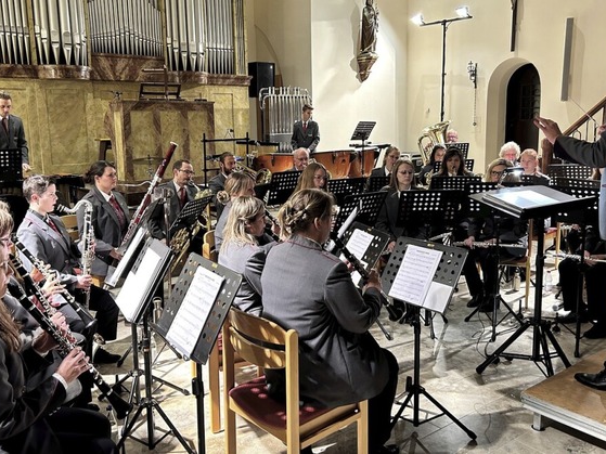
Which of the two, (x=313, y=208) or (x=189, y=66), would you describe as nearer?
(x=313, y=208)

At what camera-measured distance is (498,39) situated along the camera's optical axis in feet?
33.0

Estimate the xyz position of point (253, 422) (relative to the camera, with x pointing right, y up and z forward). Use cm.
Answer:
(-20, -78, 234)

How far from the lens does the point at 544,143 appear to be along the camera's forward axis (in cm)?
809

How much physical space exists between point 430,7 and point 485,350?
880cm

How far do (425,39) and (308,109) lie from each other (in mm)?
3821

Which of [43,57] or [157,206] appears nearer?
[157,206]

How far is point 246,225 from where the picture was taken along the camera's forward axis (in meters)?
3.08

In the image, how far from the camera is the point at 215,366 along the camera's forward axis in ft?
9.63

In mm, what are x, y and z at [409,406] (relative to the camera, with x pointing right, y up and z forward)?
(580, -981, 3168)

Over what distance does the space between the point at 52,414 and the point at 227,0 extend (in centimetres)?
885

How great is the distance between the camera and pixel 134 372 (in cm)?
293

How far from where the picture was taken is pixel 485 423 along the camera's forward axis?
3.05 m

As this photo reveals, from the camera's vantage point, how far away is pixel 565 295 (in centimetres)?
458

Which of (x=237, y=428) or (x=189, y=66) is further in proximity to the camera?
(x=189, y=66)

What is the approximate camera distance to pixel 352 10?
35.2 ft

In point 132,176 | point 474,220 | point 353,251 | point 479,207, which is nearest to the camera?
point 353,251

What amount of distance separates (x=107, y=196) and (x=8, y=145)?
3070mm

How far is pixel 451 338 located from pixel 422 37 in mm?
8572

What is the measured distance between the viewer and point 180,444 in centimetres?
291

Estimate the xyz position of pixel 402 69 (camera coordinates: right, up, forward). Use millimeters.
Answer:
(2015, 3174, 11736)

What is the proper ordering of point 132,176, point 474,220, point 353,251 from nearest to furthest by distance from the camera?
point 353,251 < point 474,220 < point 132,176

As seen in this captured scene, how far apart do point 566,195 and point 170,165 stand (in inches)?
268
